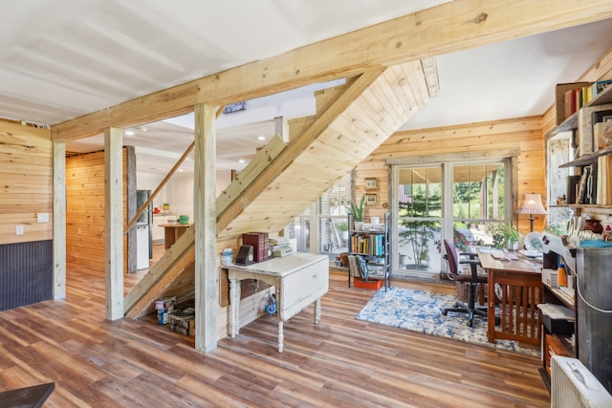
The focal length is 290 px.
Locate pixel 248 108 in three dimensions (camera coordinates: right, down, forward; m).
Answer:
(-0.73, -1.21, 3.66)

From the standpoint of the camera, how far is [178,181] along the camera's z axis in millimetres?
9242

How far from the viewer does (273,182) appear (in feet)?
7.79

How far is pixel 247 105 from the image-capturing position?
365 cm

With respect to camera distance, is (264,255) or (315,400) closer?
(315,400)

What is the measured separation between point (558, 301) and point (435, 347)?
3.39 feet

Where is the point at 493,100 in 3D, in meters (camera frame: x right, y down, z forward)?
(2.14, -1.18, 3.30)

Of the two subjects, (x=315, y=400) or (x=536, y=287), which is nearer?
(x=315, y=400)

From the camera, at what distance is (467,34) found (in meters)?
1.52

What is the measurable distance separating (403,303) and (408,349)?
1.22 meters

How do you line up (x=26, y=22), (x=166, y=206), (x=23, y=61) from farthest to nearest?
(x=166, y=206)
(x=23, y=61)
(x=26, y=22)

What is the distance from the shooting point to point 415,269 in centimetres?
462

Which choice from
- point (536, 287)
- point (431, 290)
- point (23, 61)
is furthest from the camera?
point (431, 290)

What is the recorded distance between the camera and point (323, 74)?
1932 mm

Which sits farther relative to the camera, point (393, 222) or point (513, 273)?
point (393, 222)

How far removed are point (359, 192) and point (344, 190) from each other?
1.15 ft

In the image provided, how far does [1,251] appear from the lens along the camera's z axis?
11.6ft

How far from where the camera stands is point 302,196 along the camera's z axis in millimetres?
3062

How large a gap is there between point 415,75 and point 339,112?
83cm

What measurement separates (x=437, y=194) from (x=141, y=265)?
217 inches

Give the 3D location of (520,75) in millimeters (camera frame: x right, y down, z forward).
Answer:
(1983, -1192, 2676)

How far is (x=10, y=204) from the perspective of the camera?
3.59 m

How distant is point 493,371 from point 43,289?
5213mm
